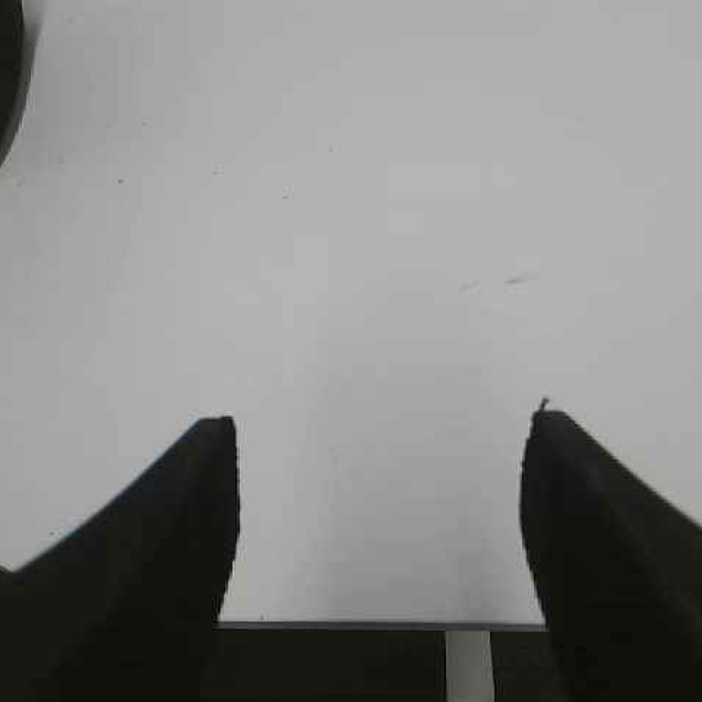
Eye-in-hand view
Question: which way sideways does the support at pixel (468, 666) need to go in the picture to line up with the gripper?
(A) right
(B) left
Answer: B

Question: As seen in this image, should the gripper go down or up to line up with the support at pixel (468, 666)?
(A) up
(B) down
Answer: B

